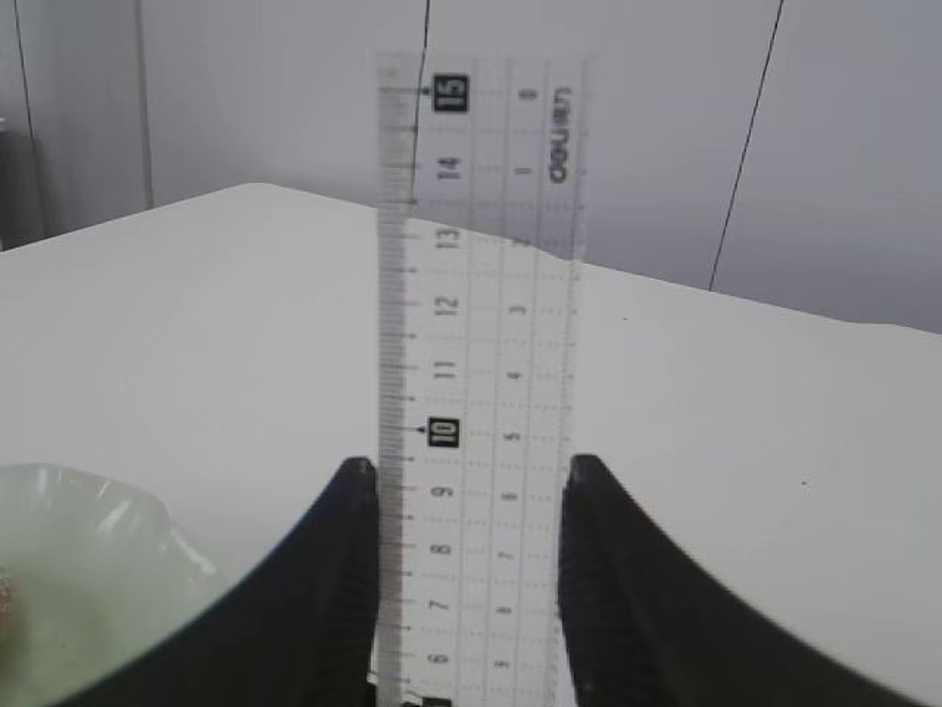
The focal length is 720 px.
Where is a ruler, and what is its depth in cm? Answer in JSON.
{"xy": [480, 368], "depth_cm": 10.7}
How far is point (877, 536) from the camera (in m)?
0.432
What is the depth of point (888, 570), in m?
0.406
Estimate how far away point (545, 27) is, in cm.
83.9
